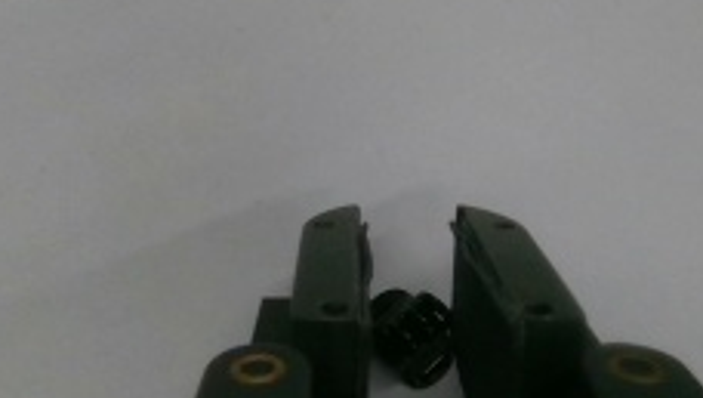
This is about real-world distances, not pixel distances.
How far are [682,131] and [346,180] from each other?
0.067 meters

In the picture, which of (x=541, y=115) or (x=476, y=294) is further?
(x=541, y=115)

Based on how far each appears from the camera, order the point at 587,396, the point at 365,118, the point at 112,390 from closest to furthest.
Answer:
the point at 587,396
the point at 112,390
the point at 365,118

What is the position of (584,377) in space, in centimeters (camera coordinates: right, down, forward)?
(2.4, 1.8, 6.9)

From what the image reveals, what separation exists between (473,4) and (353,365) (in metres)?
0.093

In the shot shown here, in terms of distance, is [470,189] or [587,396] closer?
[587,396]

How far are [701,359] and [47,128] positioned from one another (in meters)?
0.123

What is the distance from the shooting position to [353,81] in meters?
0.131

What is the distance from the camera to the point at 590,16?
142 mm

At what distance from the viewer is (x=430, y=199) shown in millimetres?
123

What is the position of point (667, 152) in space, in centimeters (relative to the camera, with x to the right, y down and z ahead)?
(6.1, -0.9, 13.1)

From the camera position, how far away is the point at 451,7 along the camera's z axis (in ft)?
0.459

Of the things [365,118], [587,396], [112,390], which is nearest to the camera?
[587,396]

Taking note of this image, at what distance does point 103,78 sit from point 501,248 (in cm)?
8.3

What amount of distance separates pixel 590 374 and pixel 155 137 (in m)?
0.087

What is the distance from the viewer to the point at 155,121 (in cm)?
12.5

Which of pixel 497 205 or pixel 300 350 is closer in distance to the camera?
pixel 300 350

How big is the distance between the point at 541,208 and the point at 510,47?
0.114 feet

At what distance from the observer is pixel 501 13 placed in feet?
0.459

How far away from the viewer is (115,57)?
0.425 feet

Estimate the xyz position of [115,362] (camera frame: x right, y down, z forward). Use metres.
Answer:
(-0.038, 0.027, 0.107)

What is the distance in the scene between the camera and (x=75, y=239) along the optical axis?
11.5cm

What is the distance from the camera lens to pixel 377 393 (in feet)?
0.323
